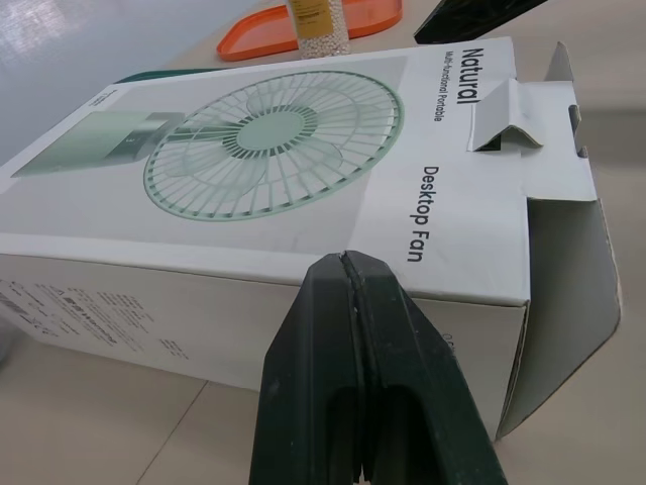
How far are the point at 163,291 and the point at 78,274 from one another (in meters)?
0.04

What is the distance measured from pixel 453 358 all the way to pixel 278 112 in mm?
147

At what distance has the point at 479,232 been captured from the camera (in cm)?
10.6

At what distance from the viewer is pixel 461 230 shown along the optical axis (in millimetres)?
108

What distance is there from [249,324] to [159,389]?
90 mm

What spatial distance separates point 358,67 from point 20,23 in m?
0.59

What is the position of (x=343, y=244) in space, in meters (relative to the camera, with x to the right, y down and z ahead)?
(0.005, 0.001, 0.114)

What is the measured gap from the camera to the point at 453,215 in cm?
11.3

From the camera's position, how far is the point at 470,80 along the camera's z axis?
6.50 inches

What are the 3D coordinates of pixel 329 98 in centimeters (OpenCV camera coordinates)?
(0.2, -6.5, 18.0)

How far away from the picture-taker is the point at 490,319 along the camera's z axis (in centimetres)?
9.4

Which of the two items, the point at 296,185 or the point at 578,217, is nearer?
the point at 578,217

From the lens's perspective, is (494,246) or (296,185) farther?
(296,185)

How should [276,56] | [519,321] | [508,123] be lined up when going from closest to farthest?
[519,321], [508,123], [276,56]

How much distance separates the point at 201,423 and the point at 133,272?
0.08 metres

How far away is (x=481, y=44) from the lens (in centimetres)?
18.4

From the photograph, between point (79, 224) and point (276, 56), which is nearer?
point (79, 224)

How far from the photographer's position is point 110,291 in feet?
0.47

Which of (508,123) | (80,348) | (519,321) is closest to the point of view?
(519,321)

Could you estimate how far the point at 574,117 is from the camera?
13.9 cm

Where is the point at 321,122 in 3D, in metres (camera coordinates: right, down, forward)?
(-0.001, -0.050, 0.167)

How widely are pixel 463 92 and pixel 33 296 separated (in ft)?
0.67

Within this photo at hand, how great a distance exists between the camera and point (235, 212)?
13.5cm
